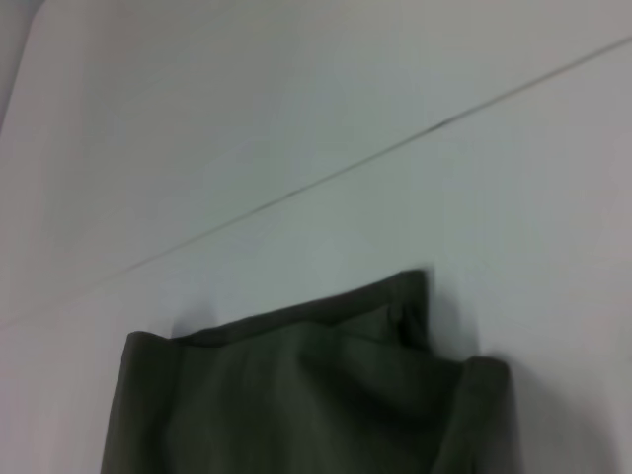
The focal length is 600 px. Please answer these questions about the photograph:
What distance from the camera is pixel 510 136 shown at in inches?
12.09

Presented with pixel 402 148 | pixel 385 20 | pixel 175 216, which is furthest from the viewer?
pixel 175 216

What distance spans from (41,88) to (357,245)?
2.256 ft

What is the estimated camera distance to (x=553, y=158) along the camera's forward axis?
0.940 ft

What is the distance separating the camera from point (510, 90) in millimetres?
319

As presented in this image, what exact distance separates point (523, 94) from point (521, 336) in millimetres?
128

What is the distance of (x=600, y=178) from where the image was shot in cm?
26.8

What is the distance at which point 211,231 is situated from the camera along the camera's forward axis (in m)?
0.45

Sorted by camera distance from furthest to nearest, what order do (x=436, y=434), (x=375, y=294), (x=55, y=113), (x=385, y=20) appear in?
1. (x=55, y=113)
2. (x=385, y=20)
3. (x=375, y=294)
4. (x=436, y=434)

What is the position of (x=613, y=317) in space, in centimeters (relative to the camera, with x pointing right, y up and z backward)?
(11.7, -3.1, -24.2)

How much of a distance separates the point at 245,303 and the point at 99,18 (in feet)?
1.92

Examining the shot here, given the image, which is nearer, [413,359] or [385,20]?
[413,359]

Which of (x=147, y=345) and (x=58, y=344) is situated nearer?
(x=147, y=345)

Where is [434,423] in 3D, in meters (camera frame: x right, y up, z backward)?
(0.047, -0.077, -0.255)

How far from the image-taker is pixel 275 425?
0.981 feet

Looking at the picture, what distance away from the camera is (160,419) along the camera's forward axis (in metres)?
0.35

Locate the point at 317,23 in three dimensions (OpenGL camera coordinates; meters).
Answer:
(-0.003, 0.167, -0.462)

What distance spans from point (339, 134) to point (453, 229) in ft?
0.40

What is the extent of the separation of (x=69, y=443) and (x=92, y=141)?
13.14 inches

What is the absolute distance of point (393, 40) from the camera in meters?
0.40

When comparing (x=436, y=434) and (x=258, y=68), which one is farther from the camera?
(x=258, y=68)

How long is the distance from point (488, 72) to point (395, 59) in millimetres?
74

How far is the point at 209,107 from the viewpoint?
522 mm
